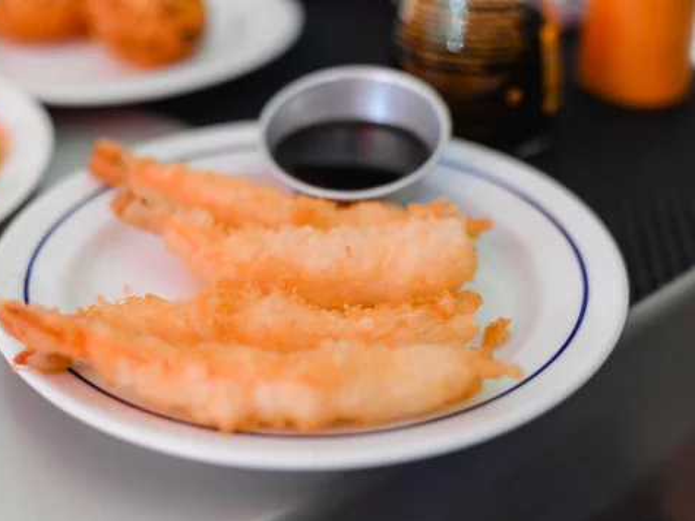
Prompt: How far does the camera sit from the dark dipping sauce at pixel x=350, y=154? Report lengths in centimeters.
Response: 51.6 cm

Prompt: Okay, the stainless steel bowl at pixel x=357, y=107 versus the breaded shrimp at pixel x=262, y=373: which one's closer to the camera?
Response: The breaded shrimp

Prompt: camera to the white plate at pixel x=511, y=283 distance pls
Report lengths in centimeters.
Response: 46.5 cm

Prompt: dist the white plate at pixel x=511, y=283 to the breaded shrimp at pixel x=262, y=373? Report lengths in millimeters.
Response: 113 mm

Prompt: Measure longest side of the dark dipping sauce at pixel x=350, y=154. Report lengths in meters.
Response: 0.060 m

